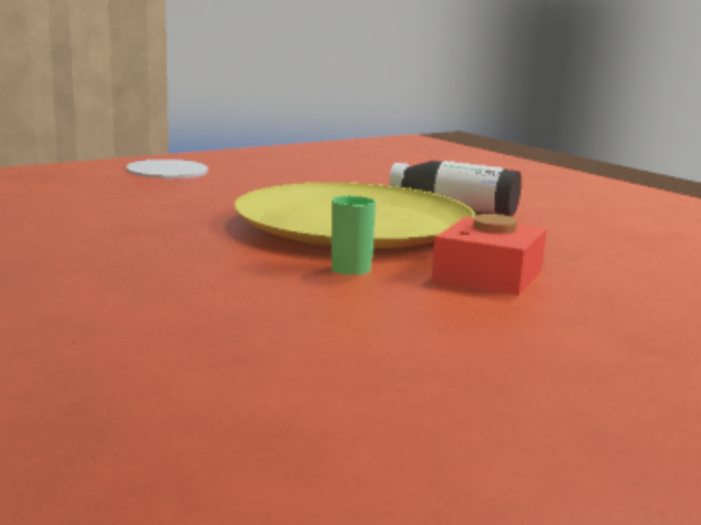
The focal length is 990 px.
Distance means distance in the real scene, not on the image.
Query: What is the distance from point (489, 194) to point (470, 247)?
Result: about 24 centimeters
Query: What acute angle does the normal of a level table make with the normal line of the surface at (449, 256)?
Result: about 90°
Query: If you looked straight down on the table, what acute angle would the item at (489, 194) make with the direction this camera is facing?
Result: about 67°
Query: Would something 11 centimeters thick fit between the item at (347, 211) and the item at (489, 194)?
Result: yes
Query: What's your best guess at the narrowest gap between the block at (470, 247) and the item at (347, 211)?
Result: about 5 centimeters
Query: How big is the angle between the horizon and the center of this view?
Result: about 16°
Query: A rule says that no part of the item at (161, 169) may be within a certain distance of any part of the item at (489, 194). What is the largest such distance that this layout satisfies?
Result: about 22 centimeters
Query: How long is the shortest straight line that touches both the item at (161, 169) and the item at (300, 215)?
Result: about 15 centimeters
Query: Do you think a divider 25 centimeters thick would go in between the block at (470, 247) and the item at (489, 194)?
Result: no
